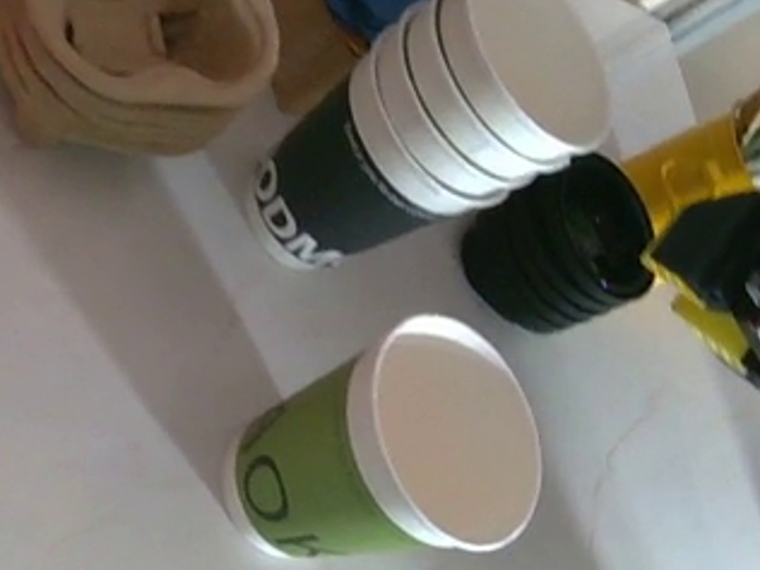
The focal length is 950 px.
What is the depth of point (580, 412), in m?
0.586
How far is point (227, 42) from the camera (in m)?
0.390
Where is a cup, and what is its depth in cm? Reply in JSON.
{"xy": [407, 450], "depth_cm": 32.5}
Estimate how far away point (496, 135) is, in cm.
35.9
